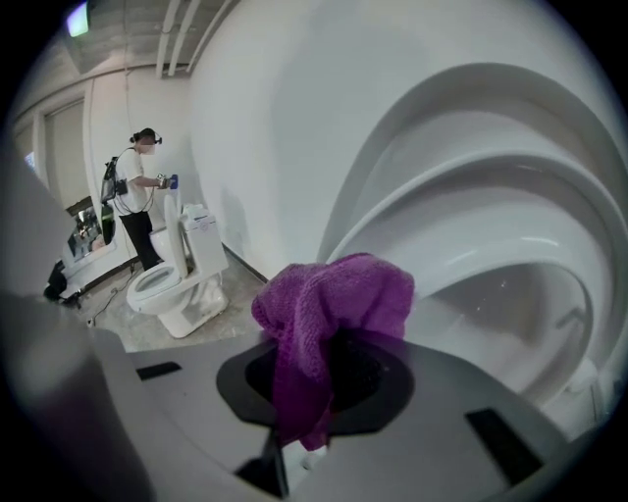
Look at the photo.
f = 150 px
Please tell me the depth of the point at column 212, row 186 as seen from the camera. A rough figure will do. Write numbers in words. -> one hundred thirty-three centimetres
How far is the point at column 318, row 117 from me, looking through this camera? A rough figure will do. Write numbers in words. -> forty-two centimetres
What's the camera's distance to the point at column 248, row 288? A rough figure will do. Write numbers in words. -> one hundred twenty-four centimetres
